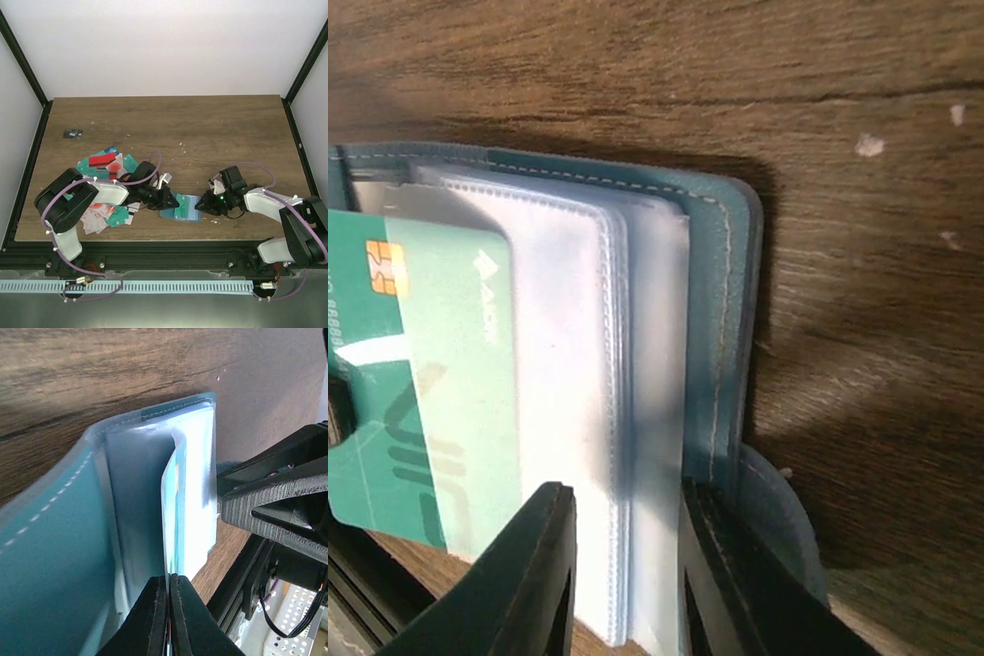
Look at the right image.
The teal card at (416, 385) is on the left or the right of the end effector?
left
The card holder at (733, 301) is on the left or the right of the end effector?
right
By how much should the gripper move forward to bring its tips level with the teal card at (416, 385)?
about 27 mm
